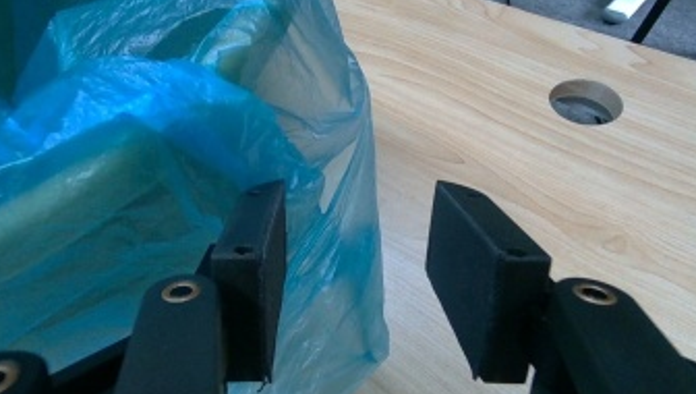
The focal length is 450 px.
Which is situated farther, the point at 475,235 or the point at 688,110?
the point at 688,110

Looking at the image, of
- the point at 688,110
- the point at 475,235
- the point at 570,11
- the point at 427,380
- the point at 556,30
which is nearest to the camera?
the point at 475,235

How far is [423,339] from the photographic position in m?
0.254

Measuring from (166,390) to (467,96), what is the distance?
0.351 meters

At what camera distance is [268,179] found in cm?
9.8

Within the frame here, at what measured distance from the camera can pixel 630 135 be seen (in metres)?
0.329

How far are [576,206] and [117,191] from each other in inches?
11.34

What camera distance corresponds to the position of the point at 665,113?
33.9 centimetres

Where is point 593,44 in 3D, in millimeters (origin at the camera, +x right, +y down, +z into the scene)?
(203, -127, 389)

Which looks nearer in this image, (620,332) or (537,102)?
(620,332)

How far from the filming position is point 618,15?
1338mm

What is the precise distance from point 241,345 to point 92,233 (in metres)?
0.037

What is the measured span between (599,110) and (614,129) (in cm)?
3.1

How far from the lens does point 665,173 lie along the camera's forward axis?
309mm

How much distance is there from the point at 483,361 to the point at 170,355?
0.052 m

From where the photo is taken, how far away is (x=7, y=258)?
0.075m

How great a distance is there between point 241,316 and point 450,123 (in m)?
0.303

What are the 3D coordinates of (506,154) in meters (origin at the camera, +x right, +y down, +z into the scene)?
(0.111, -0.030, 0.328)

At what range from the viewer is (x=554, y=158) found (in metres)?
0.322

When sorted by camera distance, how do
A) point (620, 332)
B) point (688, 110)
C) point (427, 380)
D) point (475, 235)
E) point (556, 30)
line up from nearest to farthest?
point (620, 332)
point (475, 235)
point (427, 380)
point (688, 110)
point (556, 30)

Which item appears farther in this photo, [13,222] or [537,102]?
[537,102]

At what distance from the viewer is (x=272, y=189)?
9.3 centimetres

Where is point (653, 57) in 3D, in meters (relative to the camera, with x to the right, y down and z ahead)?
(0.241, -0.111, 0.374)
